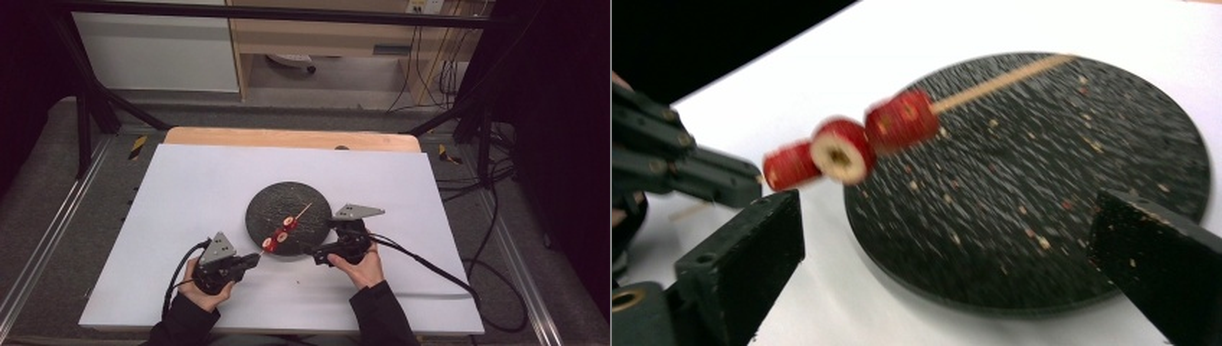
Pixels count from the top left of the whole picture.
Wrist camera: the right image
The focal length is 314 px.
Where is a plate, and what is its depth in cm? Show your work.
Position in the image: (1074, 180)
Edges: (878, 265), (1198, 133)
Size in pixels = sqrt((1198 - 878)^2 + (265 - 133)^2) = 346 px
Real size ≈ 18.5 cm
Distance from the camera = focal length * real size / size in pixels = 314 * 18.5 / 346 = 16.8 cm
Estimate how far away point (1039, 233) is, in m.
0.165
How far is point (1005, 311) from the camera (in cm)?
13.6
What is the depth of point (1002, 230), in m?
0.172
